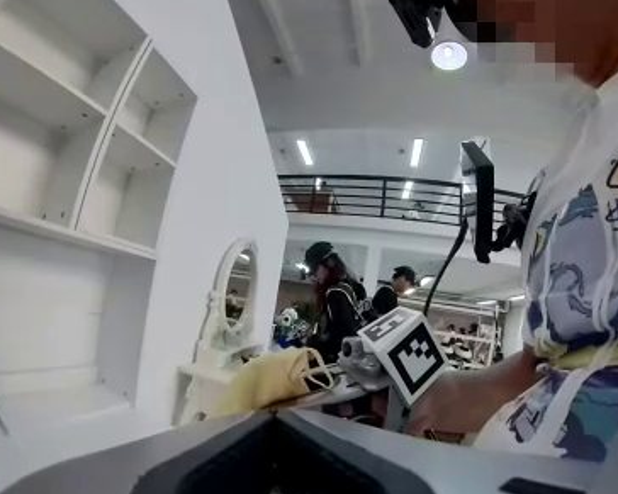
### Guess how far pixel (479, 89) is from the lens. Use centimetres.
Somewhere near 410.4 centimetres.

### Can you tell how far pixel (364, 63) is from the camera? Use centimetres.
It's 442.7 centimetres away.

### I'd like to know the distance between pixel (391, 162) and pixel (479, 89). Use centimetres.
Close to 227.6 centimetres.

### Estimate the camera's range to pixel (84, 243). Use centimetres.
Its depth is about 55.7 centimetres.

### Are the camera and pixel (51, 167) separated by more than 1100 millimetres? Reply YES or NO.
NO.

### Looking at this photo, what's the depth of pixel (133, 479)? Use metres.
Roughly 0.038 metres.

